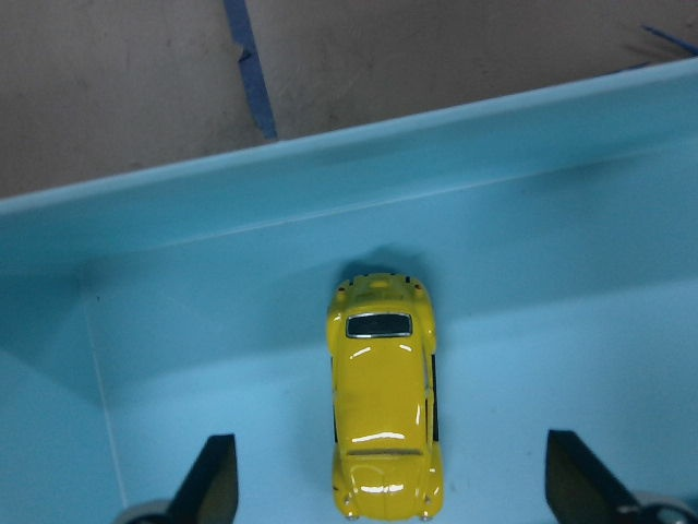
Prompt: I'd like the distance from the camera to the surface at <97, 138>. Use metres.
Response: 0.24 m

Prompt: The surface at <41, 182> is how far from the surface at <307, 233>? Use metres.
Response: 0.13 m

Prompt: nearer the camera? the surface at <38, 472> or the surface at <41, 182>
Response: the surface at <38, 472>

